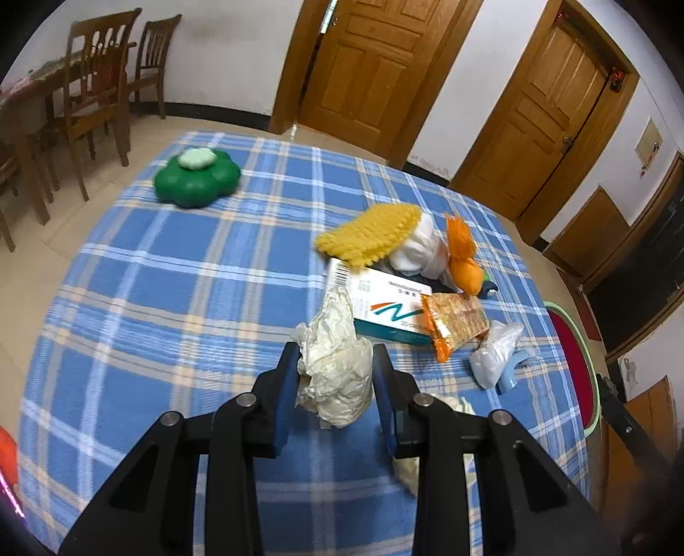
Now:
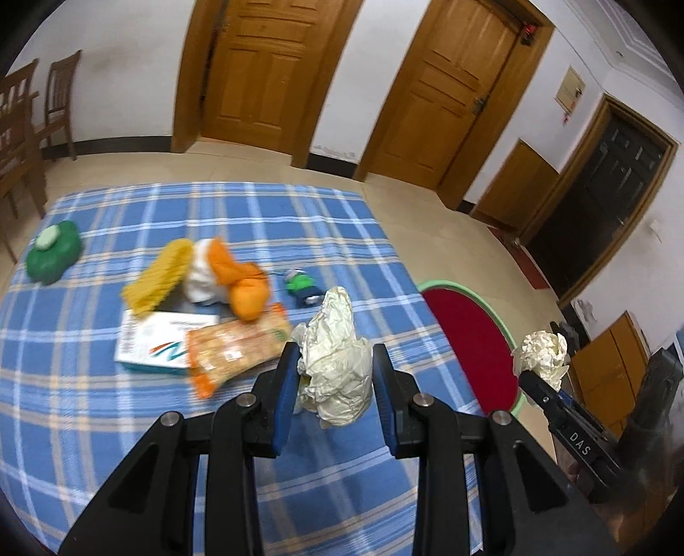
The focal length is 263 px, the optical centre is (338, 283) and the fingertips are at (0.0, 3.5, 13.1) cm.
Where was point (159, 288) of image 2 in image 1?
[387, 244]
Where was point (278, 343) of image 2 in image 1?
[482, 322]
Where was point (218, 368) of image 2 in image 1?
[453, 334]
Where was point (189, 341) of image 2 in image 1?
[423, 304]
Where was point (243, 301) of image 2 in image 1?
[474, 277]
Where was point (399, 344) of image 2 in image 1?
[539, 346]
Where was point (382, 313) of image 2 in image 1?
[527, 318]
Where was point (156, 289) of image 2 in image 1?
[384, 245]
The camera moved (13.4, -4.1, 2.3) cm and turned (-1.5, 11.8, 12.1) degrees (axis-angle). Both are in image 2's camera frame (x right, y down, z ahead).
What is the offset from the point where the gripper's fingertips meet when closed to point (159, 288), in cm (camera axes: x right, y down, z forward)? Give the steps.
In image 1: (387, 244)
Lens distortion: too large to triangulate
Estimated depth ≈ 17.7 cm
Right of the camera ≈ -14.5 cm
Down from the camera ≈ 0.4 cm
Offset = (right, down, depth) − fingertips = (-14.5, 0.4, 17.7) − (0.0, 3.5, 13.1) = (-14.5, -3.1, 4.6) cm
Between the fingers? no
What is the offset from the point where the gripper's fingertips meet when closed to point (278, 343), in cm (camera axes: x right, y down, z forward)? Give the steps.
In image 1: (482, 322)
Lens distortion: too large to triangulate
Estimated depth ≈ 20.3 cm
Right of the camera ≈ -4.8 cm
Down from the camera ≈ 4.8 cm
Offset = (right, down, depth) − fingertips = (-4.8, 4.8, 20.3) − (0.0, 3.5, 13.1) = (-4.8, 1.3, 7.2) cm
Between the fingers? no
